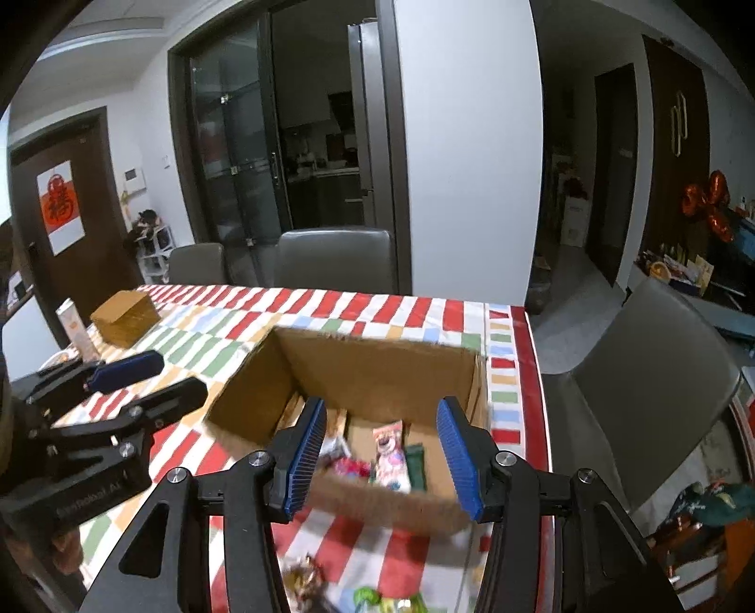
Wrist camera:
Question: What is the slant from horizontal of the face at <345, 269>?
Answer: 60°

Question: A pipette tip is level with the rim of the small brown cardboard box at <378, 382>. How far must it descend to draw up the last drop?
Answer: 0.14 meters

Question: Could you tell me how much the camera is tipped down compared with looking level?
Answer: 32°

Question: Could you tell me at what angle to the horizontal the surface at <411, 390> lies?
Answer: 89°

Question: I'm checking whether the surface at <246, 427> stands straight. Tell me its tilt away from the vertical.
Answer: 0°

